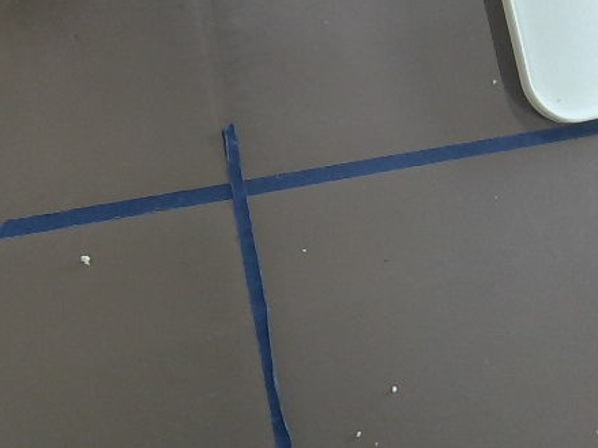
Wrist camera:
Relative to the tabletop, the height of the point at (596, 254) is 0.0 centimeters.
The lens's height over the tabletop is 37.3 centimeters.
